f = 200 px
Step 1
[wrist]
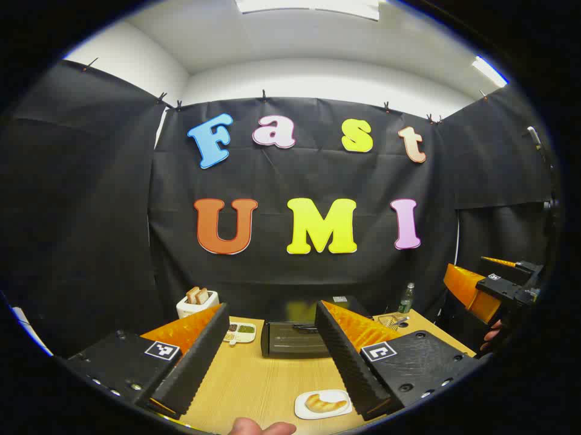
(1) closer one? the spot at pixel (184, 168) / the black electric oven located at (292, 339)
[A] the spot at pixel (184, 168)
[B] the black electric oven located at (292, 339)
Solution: [B]
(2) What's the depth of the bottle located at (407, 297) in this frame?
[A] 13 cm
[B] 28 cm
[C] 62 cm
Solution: [C]
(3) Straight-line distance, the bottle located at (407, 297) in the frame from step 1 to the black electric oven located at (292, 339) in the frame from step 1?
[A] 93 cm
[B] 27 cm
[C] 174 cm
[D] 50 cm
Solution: [D]
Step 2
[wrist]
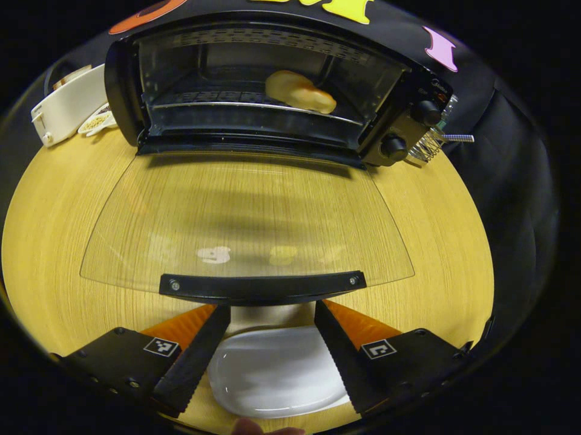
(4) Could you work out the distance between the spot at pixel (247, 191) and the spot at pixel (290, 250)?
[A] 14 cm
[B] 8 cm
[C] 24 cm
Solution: [B]
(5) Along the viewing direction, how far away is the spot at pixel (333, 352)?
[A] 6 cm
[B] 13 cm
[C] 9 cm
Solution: [C]
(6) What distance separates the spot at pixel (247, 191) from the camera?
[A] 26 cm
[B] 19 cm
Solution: [B]
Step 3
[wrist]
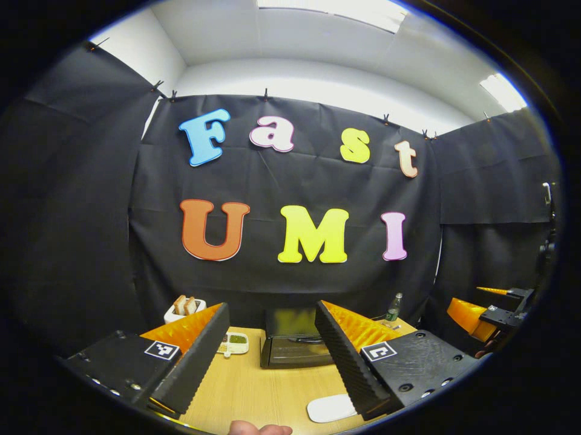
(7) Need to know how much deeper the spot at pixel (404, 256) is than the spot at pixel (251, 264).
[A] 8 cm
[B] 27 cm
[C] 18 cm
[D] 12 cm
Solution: [D]
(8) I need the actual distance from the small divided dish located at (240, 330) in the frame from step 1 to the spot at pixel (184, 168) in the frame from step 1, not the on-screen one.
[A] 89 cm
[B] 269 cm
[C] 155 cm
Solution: [A]
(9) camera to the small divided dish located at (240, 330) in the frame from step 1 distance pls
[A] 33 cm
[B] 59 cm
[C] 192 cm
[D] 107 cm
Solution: [B]
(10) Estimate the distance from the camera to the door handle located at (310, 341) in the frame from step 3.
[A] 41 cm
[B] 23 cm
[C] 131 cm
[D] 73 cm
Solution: [A]
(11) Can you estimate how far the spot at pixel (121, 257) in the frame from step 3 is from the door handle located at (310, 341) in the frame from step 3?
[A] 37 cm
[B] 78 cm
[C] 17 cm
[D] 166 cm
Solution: [B]
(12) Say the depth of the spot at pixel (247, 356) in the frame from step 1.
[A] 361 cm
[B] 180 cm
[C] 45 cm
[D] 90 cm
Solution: [C]
